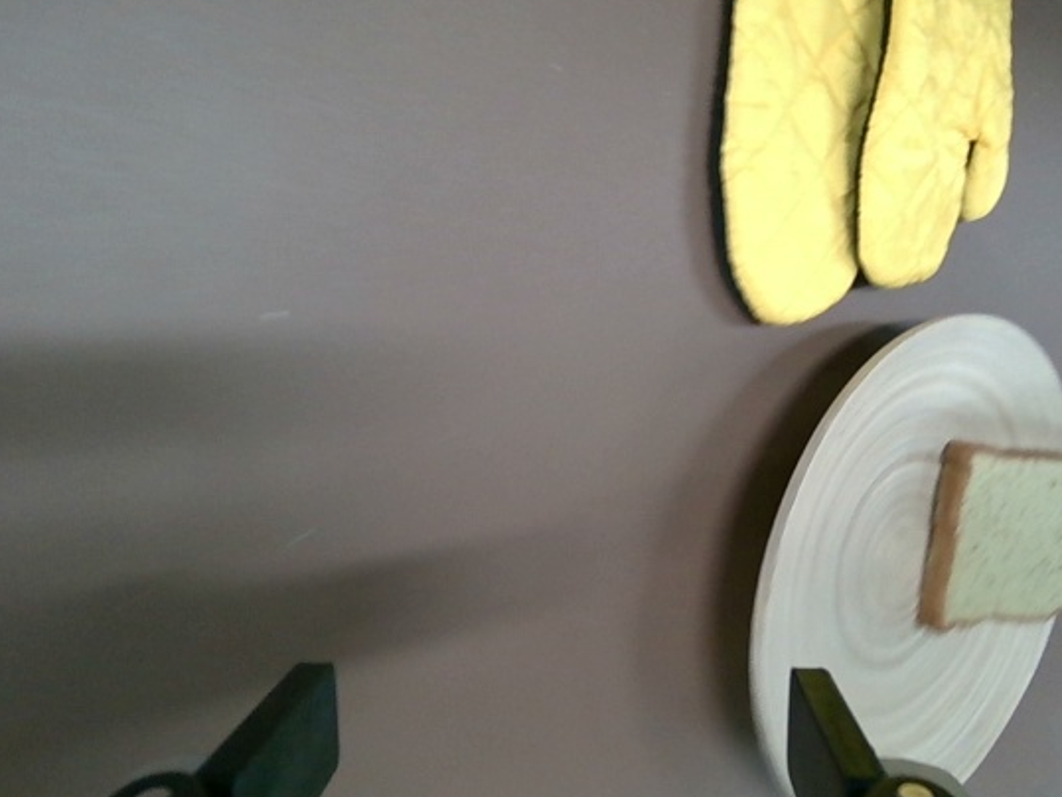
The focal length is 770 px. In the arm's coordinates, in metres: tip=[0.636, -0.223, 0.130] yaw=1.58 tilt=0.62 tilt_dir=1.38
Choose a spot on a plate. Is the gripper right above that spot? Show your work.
Plate: at (867, 563)
Spot straight below the gripper: (366, 506)
Offset right in the picture ≈ 0.265 m
Offset up in the picture ≈ -0.086 m
Picture right, in the arm's axes = (cos(yaw), sin(yaw)) = (cos(1.58), sin(1.58)) = (-0.009, 1.000)
Picture up, in the arm's axes = (-sin(yaw), cos(yaw)) = (-1.000, -0.009)
Move = offset right · picture right + offset up · picture up = 0.265 · (-0.009, 1.000) + (-0.086) · (-1.000, -0.009) = (0.084, 0.266) m
New position = tip + move = (0.636, -0.223) + (0.084, 0.266) = (0.720, 0.043) m
Length of the move = √(0.084² + 0.266²) = 0.279 m
Lined up (within 0.02 m)? 0.279 ≥ 0.02, so no
